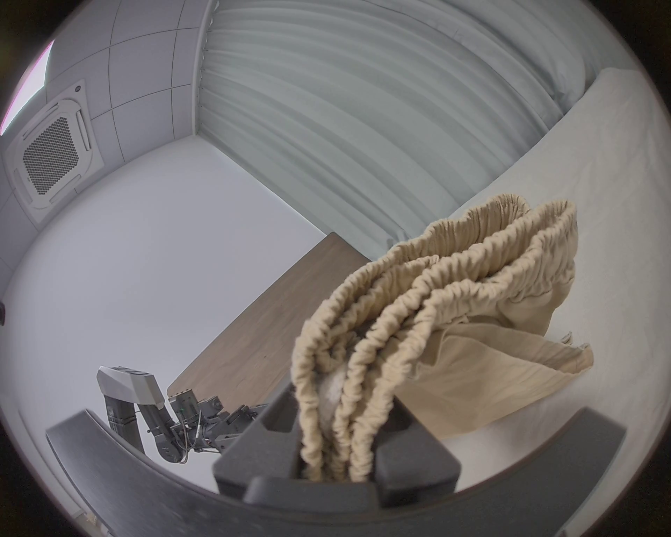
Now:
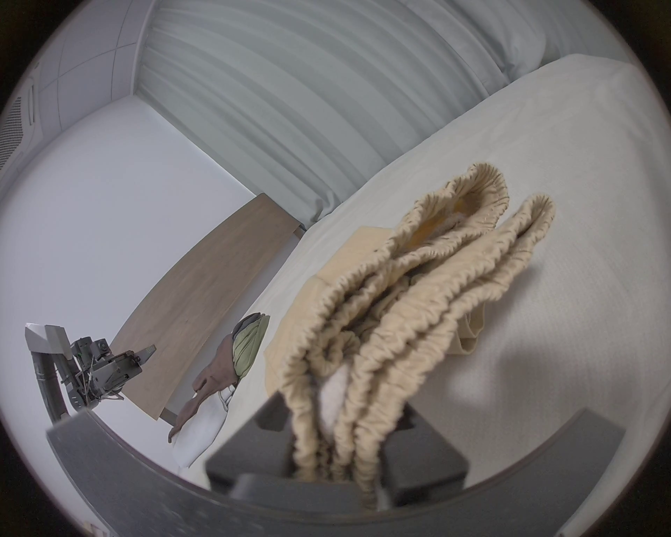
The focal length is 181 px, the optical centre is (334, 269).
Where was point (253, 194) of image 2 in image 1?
[324, 234]
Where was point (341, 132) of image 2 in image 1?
[413, 175]
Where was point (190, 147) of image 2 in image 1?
[260, 187]
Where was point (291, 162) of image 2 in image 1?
[363, 204]
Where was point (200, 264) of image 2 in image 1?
[278, 302]
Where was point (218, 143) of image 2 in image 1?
[288, 185]
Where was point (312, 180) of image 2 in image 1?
[384, 220]
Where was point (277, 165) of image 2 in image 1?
[349, 207]
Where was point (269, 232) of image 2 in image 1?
[342, 271]
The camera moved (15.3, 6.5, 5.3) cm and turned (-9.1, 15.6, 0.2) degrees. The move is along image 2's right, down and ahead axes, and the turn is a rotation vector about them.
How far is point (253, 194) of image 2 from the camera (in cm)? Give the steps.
Match in image 1: (324, 234)
Lens distortion: too large to triangulate
Depth by eye ≈ 126.8 cm
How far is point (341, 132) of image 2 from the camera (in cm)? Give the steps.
Match in image 1: (413, 175)
Lens distortion: too large to triangulate
Depth by eye ≈ 80.8 cm
